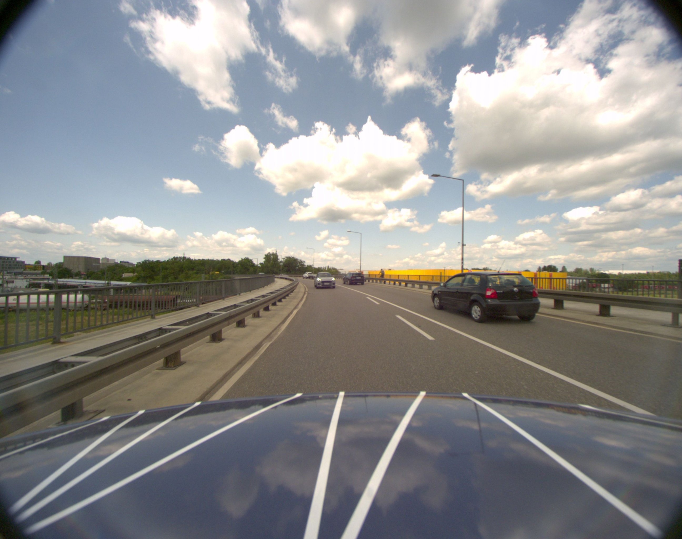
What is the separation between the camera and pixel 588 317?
7380 millimetres

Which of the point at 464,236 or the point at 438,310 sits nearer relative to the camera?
the point at 438,310

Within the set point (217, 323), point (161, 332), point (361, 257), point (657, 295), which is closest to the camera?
point (217, 323)

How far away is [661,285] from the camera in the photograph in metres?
7.52

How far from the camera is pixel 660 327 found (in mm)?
5936

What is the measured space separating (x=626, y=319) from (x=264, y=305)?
34.8 feet

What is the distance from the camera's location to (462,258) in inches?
723

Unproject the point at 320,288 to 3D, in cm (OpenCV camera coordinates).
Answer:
(-208, 160, 2293)

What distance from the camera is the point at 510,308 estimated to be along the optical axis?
5.47 meters

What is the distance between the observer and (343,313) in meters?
9.58

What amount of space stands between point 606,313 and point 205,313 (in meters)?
12.5

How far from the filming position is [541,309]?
17.4ft

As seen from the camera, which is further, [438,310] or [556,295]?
[438,310]

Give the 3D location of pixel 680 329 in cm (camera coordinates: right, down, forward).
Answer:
(809, 138, 573)

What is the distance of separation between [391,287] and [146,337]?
19.1 metres

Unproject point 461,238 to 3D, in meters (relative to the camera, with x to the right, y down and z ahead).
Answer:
(9.14, -2.56, 18.32)

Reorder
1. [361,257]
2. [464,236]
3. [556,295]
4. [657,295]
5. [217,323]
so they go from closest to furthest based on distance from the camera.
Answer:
[217,323]
[556,295]
[657,295]
[464,236]
[361,257]

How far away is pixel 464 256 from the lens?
719 inches

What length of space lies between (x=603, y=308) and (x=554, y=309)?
2.68m

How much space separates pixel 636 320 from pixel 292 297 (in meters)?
14.1

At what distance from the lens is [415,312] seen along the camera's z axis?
31.0 ft

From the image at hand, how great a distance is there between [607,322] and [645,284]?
125 inches

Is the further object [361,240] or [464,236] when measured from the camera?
[361,240]
